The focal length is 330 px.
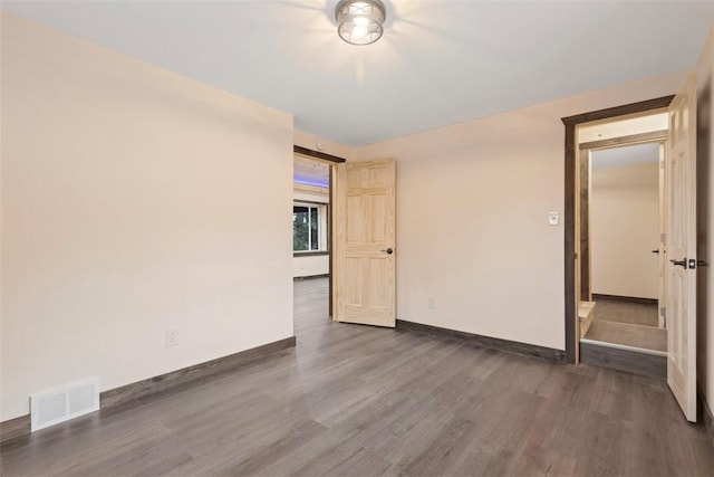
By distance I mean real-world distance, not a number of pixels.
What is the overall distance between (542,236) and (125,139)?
3483 mm

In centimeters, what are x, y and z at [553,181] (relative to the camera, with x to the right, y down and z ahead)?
(180, -52, 304)

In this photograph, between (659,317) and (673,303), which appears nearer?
(673,303)

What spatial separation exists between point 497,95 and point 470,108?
347 millimetres

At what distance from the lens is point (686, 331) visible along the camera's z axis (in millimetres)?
2020

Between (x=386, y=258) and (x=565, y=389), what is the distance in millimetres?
2224

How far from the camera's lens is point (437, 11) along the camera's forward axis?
1.83 m

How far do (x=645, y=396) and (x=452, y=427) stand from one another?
1501 millimetres

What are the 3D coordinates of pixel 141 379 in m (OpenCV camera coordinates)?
(-1.53, 0.99, 2.35)

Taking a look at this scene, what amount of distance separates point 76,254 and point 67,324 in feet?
1.42

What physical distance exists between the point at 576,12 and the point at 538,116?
1.40 metres

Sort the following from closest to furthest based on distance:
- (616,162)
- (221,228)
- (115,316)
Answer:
(115,316), (221,228), (616,162)

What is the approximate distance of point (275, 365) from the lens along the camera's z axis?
2.91 meters

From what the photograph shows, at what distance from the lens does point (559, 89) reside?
9.18 feet

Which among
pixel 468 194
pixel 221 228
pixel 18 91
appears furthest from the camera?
pixel 468 194

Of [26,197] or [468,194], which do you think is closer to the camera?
[26,197]

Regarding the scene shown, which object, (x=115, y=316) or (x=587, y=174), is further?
(x=587, y=174)

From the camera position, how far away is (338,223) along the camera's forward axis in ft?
14.8

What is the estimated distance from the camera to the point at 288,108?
10.5 feet

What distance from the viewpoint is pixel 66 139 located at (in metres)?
2.05

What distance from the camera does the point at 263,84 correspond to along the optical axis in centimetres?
270

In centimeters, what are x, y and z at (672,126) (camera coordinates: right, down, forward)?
(223, -79, 235)

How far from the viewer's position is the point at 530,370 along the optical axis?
281cm
